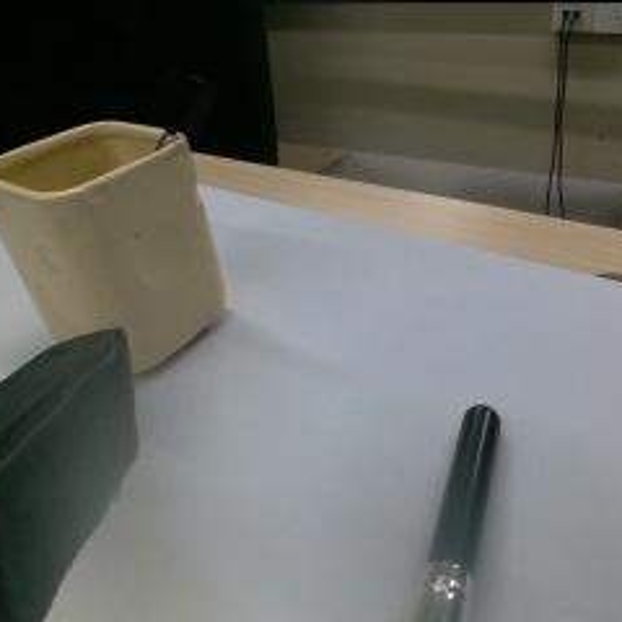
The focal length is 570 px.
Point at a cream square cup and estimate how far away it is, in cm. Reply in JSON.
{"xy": [92, 198], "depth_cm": 23.9}
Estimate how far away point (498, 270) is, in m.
0.350
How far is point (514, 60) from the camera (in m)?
1.289
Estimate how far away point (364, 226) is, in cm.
41.4
